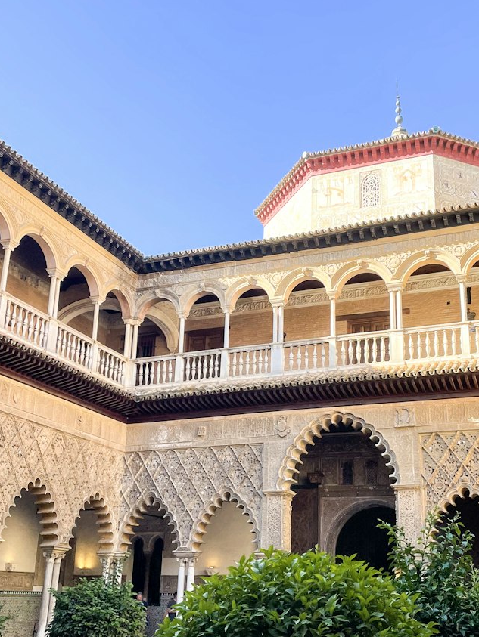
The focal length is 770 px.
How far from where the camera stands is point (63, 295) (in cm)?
1506

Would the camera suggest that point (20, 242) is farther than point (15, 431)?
Yes

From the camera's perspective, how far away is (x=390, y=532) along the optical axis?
17.7 feet

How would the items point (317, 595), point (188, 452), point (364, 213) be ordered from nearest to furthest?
point (317, 595) → point (188, 452) → point (364, 213)

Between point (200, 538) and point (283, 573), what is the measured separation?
935cm

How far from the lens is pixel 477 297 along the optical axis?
13.8 m

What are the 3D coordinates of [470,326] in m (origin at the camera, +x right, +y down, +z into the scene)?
(3.54, 0.11, 11.67)

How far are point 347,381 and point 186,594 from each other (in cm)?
835

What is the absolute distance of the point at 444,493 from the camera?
36.7ft

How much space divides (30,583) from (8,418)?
4.00m

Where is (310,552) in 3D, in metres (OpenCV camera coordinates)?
(0.37, 1.24, 4.00)

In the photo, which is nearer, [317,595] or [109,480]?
[317,595]

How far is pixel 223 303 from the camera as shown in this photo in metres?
13.6

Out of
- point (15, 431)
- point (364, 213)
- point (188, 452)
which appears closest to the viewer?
point (15, 431)

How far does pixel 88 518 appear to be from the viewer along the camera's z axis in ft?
49.5

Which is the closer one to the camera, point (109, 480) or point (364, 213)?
point (109, 480)

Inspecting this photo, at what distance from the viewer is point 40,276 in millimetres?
14038

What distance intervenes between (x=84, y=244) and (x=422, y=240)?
5559 mm

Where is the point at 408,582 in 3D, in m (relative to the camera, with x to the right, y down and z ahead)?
(1.25, 1.96, 5.57)

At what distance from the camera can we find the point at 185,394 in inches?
505

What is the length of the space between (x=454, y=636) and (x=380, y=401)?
21.7ft

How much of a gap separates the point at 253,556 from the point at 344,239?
9.24 metres

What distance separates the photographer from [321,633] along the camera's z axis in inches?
132
